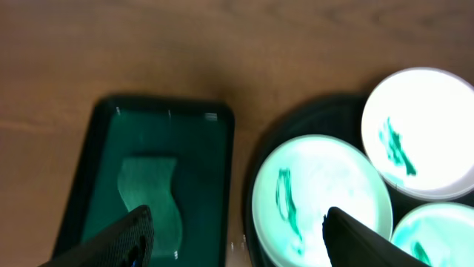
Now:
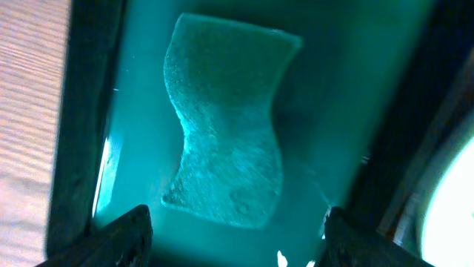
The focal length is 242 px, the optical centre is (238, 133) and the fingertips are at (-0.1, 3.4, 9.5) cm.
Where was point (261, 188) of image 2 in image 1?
[170, 229]
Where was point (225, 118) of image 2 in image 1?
[148, 196]
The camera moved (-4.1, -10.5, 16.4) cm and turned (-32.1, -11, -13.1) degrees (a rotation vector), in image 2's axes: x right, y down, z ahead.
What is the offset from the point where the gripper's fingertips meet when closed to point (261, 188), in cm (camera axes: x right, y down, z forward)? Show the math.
Same point in image 1: (170, 229)
Lens distortion: small
With the camera's turn undone = (170, 229) rotated by (32.1, 11, 13.1) degrees = (217, 77)
Parallax in y = 77 - 188 = -111 px
Pixels from centre = 77 - 133 = -56 px
Depth = (focal length * move down - pixels from centre * move ahead) / parallax = (242 * (-10.5) - (-56) * 16.4) / (-111) = (-2541 - (-918.4)) / (-111) = -1622.6 / (-111) = 14.6 cm
Right of the camera = (x - centre x) * depth / focal length = (261 - 238) * 14.6 / 242 = 1.4 cm
Down from the camera = (y - centre y) * depth / focal length = (188 - 133) * 14.6 / 242 = 3.3 cm
From the fingertips = (right, down, depth) - fingertips = (1.4, 3.3, 14.6) - (-0.1, 3.4, 9.5) = (1.5, -0.1, 5.1) cm
Is that point where the fingertips would close? no
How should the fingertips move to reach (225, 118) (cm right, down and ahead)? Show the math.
Same point in image 1: (148, 196)
Lens distortion: small
With the camera's turn undone = (148, 196) rotated by (32.1, 11, 13.1) degrees = (201, 41)
Parallax in y = 41 - 118 = -77 px
Pixels from centre = 41 - 133 = -92 px
Depth = (focal length * move down - pixels from centre * move ahead) / parallax = (242 * (-10.5) - (-92) * 16.4) / (-77) = (-2541 - (-1508.8)) / (-77) = -1032.2 / (-77) = 13.4 cm
Right of the camera = (x - centre x) * depth / focal length = (225 - 238) * 13.4 / 242 = -0.7 cm
Down from the camera = (y - centre y) * depth / focal length = (118 - 133) * 13.4 / 242 = -0.8 cm
From the fingertips = (right, down, depth) - fingertips = (-0.7, -0.8, 13.4) - (-0.1, 3.4, 9.5) = (-0.6, -4.2, 3.9) cm
Is that point where the fingertips would close? no
